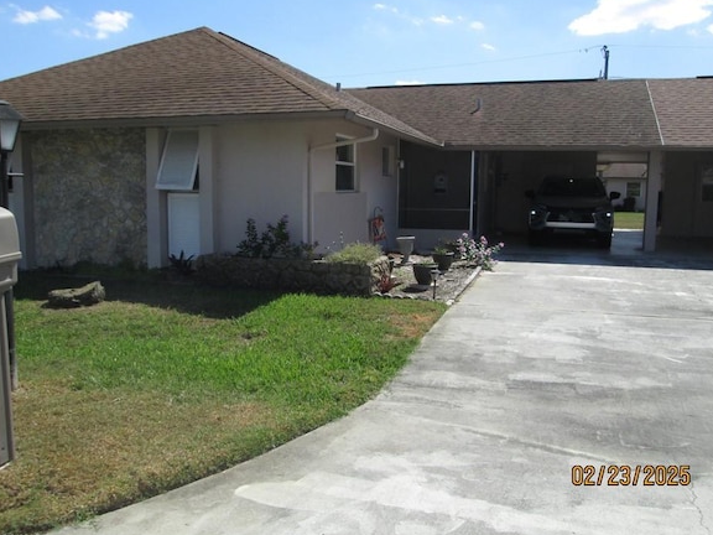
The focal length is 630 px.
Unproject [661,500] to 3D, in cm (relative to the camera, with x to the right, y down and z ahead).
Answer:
(185, 141, 389)

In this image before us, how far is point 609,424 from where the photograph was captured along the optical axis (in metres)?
5.01

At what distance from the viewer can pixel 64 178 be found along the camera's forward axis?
468 inches

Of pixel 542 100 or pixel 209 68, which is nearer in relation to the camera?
pixel 209 68

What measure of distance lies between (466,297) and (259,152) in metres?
4.30

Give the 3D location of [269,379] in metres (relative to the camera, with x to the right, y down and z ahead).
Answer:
(-0.79, 1.02, 5.76)

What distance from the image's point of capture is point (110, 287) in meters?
10.2

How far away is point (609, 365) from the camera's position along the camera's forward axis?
21.4 ft

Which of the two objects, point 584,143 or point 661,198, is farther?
point 661,198

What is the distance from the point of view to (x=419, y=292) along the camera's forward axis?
10031 mm

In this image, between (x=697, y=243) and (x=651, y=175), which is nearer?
(x=651, y=175)

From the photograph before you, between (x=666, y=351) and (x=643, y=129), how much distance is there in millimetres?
11005

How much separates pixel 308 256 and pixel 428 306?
2295 mm

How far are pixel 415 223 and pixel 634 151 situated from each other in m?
6.03

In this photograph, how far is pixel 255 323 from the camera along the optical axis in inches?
308

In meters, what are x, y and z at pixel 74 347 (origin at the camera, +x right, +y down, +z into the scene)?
(-3.04, 0.86, 6.80)

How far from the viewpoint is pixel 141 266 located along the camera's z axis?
11511mm

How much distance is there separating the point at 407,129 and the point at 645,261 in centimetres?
611

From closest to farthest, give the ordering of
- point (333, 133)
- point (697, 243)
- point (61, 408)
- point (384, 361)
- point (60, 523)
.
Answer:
point (60, 523)
point (61, 408)
point (384, 361)
point (333, 133)
point (697, 243)

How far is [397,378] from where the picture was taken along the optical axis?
6.03 metres

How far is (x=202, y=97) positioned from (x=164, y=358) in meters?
6.06

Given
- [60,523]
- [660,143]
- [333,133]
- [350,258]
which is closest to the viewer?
[60,523]

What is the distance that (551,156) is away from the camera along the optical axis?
21051 millimetres
